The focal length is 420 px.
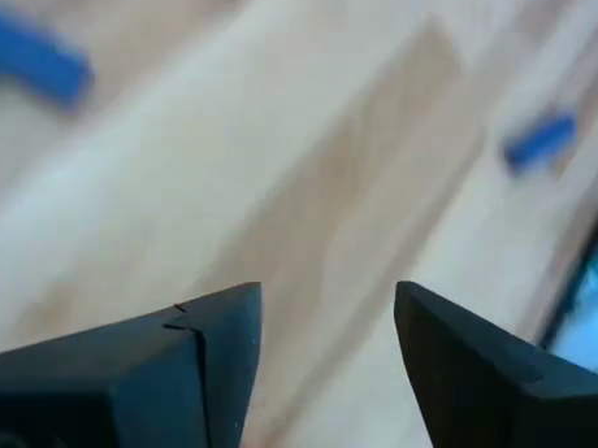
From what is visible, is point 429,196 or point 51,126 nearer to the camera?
point 51,126

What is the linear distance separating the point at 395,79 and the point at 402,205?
8.9 centimetres

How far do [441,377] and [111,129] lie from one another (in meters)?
0.198

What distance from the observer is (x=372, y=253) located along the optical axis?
279mm

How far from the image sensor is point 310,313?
25.6 centimetres

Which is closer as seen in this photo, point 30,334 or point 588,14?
point 30,334

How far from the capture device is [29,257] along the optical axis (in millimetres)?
194

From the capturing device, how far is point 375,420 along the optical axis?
27.1cm

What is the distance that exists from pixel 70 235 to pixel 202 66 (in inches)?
4.55

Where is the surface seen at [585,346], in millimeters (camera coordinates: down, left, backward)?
(107, -251, -369)

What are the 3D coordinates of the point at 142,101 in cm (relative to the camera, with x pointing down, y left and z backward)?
(-6.5, 8.3, -22.2)

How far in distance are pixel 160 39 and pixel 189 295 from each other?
140 millimetres

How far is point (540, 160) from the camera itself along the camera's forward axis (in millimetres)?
357

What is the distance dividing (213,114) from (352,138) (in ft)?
0.304

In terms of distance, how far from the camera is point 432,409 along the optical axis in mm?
85

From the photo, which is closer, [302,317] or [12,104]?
[12,104]

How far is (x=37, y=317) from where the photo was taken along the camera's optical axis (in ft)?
0.637

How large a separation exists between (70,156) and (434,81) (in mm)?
249

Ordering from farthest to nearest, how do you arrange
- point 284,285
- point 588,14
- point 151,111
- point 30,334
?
1. point 588,14
2. point 284,285
3. point 151,111
4. point 30,334

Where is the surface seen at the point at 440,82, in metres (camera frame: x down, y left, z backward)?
(-0.105, -0.104, -0.314)

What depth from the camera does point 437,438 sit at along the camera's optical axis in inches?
3.28

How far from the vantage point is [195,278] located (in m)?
0.228

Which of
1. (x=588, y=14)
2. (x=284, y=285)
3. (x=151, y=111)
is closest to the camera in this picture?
(x=151, y=111)
